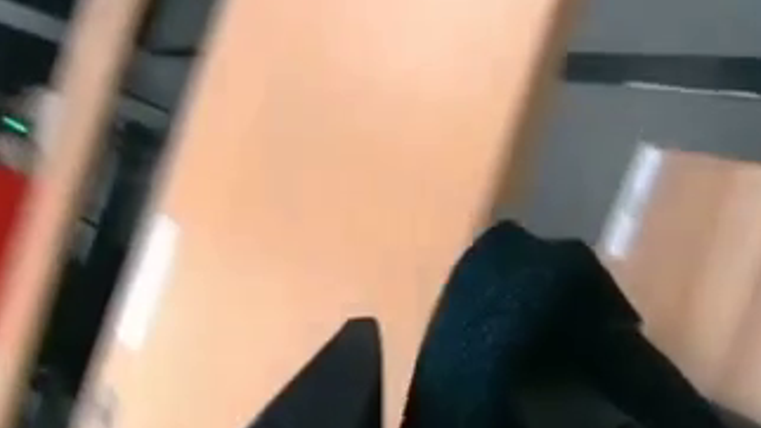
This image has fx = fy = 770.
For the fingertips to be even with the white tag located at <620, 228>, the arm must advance 0.329 metres.
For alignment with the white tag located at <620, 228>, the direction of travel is right.
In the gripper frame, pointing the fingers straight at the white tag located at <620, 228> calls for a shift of 0.152 metres right and 0.108 metres down.
